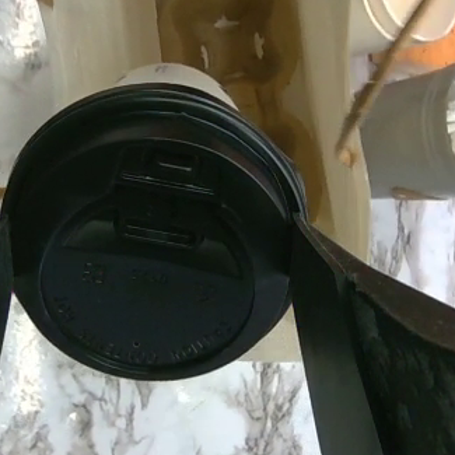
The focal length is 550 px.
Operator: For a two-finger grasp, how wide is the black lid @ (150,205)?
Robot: It measures about 7.6cm.
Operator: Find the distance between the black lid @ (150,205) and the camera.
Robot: Estimated at 14.1cm.
